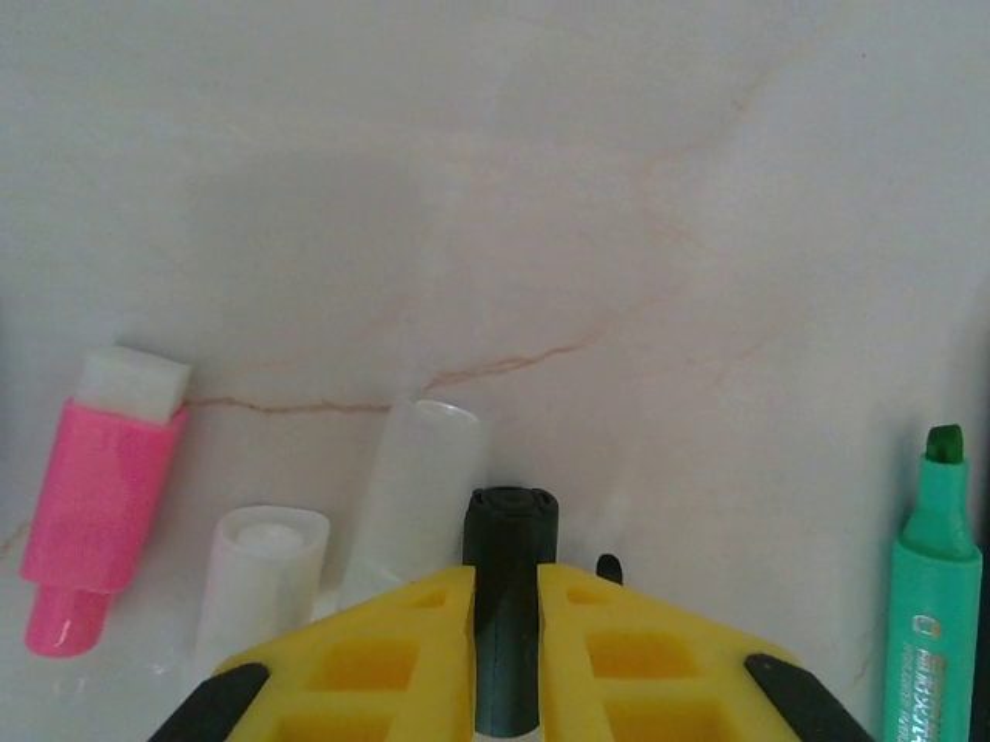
When the pink highlighter at pixel (x=98, y=504) is pulled away from the uncapped green highlighter at pixel (x=936, y=602), which side of the pink highlighter at pixel (x=98, y=504) goes first, left or right? -> left
A bar sliding in from the right side of the image would reach which one last, the pink highlighter at pixel (x=98, y=504) or the black cap at pixel (x=511, y=534)? -> the pink highlighter
If both were the same real size, which would look bigger in the photo: the uncapped green highlighter at pixel (x=936, y=602) or the pink highlighter at pixel (x=98, y=504)? -> the pink highlighter
Would a hand coming straight in from the right edge of the frame pass the uncapped green highlighter at pixel (x=936, y=602)'s horizontal position before reaching the black cap at pixel (x=511, y=534)'s? -> yes
